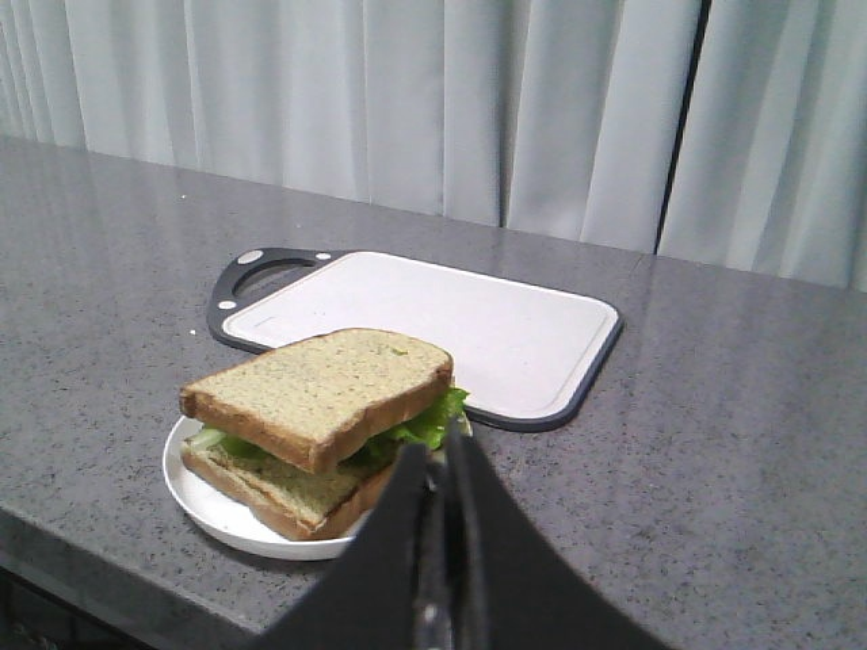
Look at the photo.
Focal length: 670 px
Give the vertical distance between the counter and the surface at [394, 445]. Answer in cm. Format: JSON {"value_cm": 2.8}
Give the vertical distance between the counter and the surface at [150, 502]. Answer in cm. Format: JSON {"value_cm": 0.0}
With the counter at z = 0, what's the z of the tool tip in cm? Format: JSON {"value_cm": 18.7}
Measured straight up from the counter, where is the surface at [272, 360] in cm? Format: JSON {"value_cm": 5.9}
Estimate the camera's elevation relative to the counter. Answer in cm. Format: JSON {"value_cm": 26.5}
